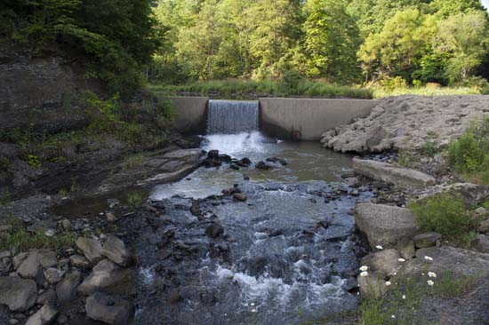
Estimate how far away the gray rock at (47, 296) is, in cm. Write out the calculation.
Edge pixels: (36, 301), (56, 296)
Real size ≈ 24.7 cm
Size in the image = √((56 − 36)² + (301 − 296)²) = 21 px
Focal length ≈ 360 px
Distance = focal length × real size ÷ size in the image = 360 × 24.7 ÷ 21 = 423.4 cm
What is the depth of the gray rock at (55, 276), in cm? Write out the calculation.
Edge pixels: (43, 272), (65, 272)
Real size ≈ 27.4 cm
Size in the image = 65 − 43 = 22 px
Distance = focal length × real size ÷ size in the image = 360 × 27.4 ÷ 22 = 448.4 cm
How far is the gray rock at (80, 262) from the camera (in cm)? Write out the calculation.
Edge pixels: (69, 258), (90, 265)
Real size ≈ 30.0 cm
Size in the image = √((90 − 69)² + (265 − 258)²) = 22 px
Distance = focal length × real size ÷ size in the image = 360 × 30.0 ÷ 22 = 490.9 cm
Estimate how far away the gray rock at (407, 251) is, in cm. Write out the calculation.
Edge pixels: (406, 239), (406, 259)
Real size ≈ 26.7 cm
Size in the image = 259 − 239 = 20 px
Distance = focal length × real size ÷ size in the image = 360 × 26.7 ÷ 20 = 480.6 cm
